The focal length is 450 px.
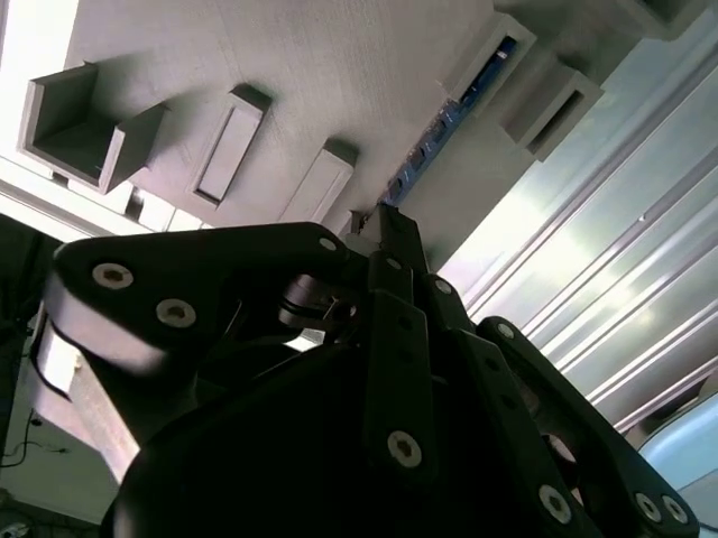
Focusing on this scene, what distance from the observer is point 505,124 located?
20.2cm

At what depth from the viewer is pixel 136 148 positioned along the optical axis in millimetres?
195

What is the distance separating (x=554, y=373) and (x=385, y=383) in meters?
0.059

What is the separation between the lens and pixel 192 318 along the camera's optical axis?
2.99 inches

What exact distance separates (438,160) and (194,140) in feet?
0.387

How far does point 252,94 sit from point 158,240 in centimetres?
13.1

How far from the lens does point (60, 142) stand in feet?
0.626

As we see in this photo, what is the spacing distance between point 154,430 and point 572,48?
205 mm

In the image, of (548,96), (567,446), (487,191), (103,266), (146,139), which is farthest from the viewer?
(487,191)

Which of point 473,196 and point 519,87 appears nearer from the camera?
point 519,87

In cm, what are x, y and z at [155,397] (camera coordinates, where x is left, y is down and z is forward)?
(3.3, 2.2, 7.3)

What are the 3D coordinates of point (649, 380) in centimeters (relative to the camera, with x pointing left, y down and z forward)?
(-19.5, 7.7, 29.5)

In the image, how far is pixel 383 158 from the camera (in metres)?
0.215

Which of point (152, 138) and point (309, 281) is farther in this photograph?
point (152, 138)

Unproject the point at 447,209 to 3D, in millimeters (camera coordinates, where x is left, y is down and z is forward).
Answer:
(-46, -29, 229)

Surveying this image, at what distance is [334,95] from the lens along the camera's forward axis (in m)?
0.200

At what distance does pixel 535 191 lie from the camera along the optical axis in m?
0.226

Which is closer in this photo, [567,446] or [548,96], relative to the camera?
[567,446]

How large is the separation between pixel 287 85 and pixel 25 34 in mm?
120

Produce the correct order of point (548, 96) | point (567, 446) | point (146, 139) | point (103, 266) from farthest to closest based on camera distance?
point (146, 139)
point (548, 96)
point (567, 446)
point (103, 266)

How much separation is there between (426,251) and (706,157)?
0.142 m

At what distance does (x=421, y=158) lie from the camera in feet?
0.643

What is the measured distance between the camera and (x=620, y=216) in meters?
0.232
